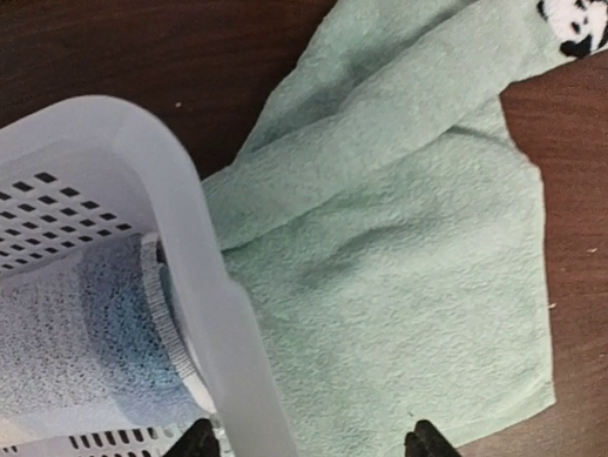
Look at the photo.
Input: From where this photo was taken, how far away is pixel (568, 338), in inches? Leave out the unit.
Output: 7.9
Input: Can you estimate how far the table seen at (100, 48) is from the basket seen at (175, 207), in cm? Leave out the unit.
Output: 18.5
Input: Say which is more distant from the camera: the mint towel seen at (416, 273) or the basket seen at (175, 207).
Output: mint towel
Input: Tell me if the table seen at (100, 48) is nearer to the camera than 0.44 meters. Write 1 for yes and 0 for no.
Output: 1
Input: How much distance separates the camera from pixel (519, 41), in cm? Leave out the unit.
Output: 19.0
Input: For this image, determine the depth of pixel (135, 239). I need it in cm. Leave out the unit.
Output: 15.6
